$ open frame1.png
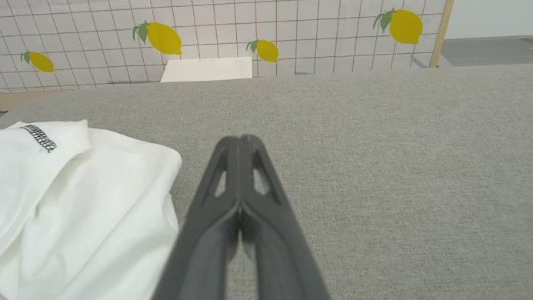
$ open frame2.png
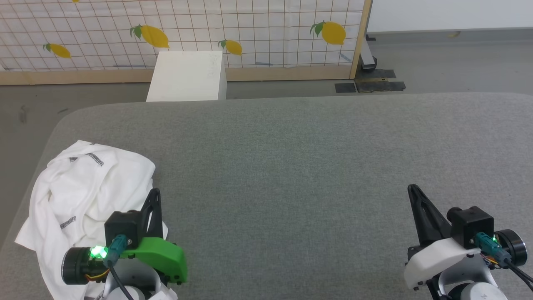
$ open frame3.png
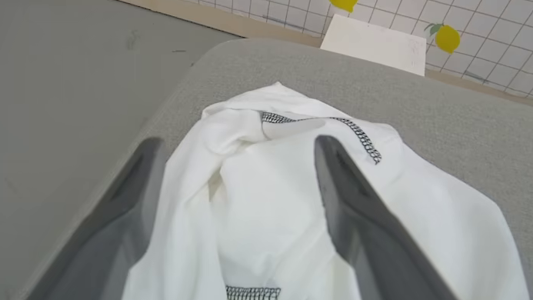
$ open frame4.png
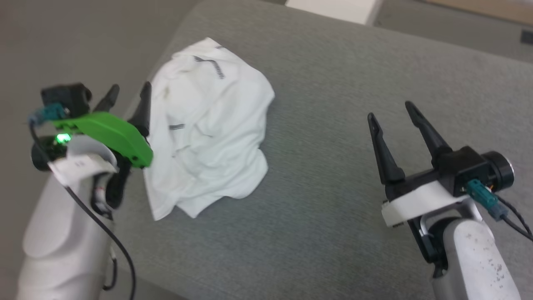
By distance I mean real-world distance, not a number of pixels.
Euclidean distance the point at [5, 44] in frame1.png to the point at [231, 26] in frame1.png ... 58.4 centimetres
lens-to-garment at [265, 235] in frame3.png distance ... 22.2 centimetres
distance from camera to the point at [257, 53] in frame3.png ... 43.7 centimetres
